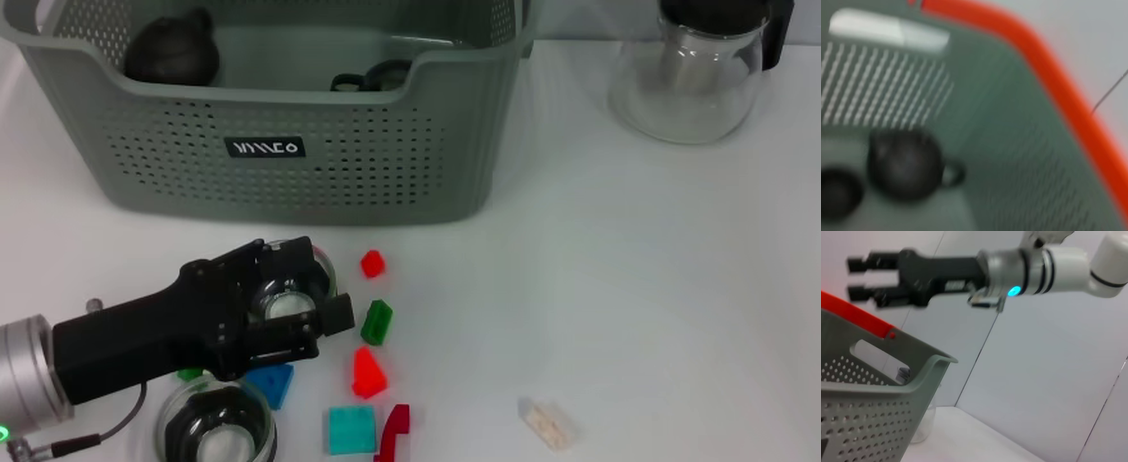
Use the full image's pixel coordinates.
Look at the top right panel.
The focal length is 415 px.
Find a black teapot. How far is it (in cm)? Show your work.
Position in the image: (904, 165)
Endpoints: (915, 129), (917, 199)
Span in the image = sqrt((917 - 915)**2 + (199 - 129)**2) = 70 px
Real span ~ 7.0 cm
Distance = focal length * real span / span in the image = 415 * 7.0 / 70 = 41.5 cm
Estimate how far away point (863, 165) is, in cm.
42.9
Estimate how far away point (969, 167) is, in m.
0.471
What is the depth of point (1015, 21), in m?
0.403
